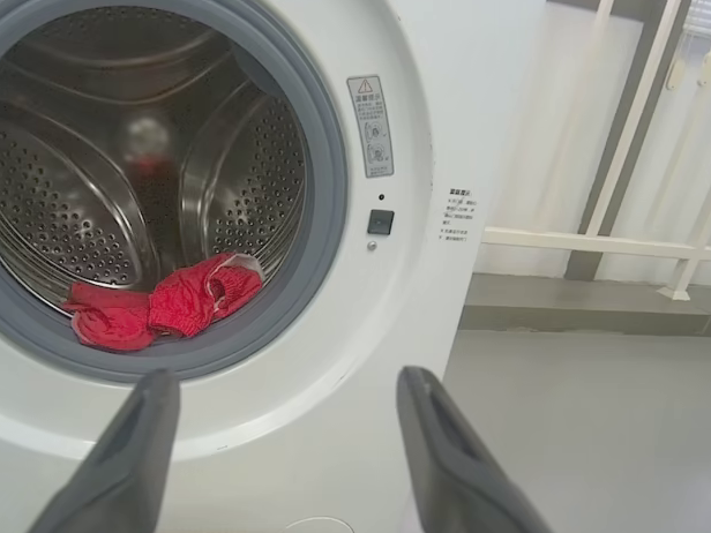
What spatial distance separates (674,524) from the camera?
2.998 ft

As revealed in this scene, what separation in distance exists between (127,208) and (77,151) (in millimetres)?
104

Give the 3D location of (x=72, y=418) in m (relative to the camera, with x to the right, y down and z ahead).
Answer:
(-0.256, 0.138, 0.479)

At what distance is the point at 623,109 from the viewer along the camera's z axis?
1.637m

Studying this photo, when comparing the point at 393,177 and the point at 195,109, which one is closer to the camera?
the point at 393,177

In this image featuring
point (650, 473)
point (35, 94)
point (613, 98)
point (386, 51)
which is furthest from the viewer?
point (613, 98)

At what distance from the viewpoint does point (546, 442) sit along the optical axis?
107.1 centimetres

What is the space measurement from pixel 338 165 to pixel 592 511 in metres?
0.740

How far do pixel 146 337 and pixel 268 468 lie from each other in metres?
0.178

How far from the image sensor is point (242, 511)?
0.559 meters

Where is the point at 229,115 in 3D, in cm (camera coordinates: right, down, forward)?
(-16.4, -19.4, 72.8)

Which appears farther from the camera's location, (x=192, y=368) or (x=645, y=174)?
(x=645, y=174)

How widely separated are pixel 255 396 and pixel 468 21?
368 mm

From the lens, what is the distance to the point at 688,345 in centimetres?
160.9

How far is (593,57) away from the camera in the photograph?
5.090 ft

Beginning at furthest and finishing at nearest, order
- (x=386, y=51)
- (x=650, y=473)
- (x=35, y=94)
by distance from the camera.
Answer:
(x=650, y=473) > (x=35, y=94) > (x=386, y=51)

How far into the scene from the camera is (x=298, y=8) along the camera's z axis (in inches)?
16.37

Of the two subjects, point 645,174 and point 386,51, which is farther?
point 645,174

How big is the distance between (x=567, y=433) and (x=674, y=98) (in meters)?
1.041

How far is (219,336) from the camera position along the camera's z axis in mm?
514

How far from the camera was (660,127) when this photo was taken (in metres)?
1.673

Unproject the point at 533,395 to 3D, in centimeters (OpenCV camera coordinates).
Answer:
(36.9, 27.3, 122.8)

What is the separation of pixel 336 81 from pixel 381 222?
126 mm
